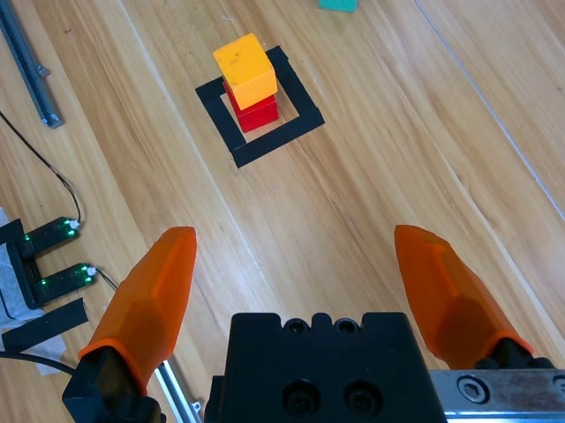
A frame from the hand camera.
The yellow cube at pixel (245, 66) has a width of 3.9cm.
By my estimate, the yellow cube at pixel (245, 66) is 28.7cm from the camera.
The straight-line distance between the yellow cube at pixel (245, 66) and the red cube at pixel (261, 114) is 5.8cm.
